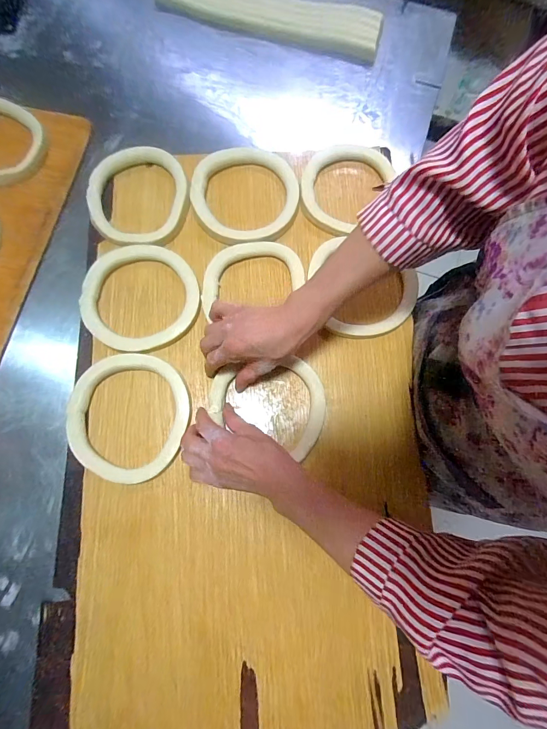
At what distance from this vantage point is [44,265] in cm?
50.7

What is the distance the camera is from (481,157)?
0.841ft

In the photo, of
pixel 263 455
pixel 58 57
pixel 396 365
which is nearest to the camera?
pixel 263 455

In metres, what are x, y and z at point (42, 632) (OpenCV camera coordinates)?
(-0.267, 0.310, 0.399)

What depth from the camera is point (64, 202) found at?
0.54 meters

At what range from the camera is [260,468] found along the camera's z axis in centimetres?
36.0

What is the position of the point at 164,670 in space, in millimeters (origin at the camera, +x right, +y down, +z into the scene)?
(-121, 341, 384)

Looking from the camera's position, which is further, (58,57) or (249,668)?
(58,57)

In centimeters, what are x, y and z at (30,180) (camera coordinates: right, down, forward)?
(-38.2, -29.0, 54.4)

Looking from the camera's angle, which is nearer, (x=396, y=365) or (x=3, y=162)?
(x=396, y=365)

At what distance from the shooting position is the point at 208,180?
52.8cm

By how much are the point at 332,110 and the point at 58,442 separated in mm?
696

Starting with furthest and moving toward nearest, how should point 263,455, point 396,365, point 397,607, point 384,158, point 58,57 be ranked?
point 58,57, point 384,158, point 396,365, point 263,455, point 397,607

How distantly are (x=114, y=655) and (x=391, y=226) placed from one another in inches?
21.36

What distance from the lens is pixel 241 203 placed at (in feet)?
1.75

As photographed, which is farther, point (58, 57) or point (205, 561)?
point (58, 57)

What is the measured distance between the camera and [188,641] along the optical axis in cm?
39.1

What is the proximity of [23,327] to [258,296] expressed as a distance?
33.5cm

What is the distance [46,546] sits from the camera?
0.42 metres

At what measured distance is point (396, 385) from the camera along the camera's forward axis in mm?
461

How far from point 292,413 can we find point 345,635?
255 mm

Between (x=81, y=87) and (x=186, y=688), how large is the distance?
895 millimetres

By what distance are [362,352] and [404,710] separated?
1.324ft
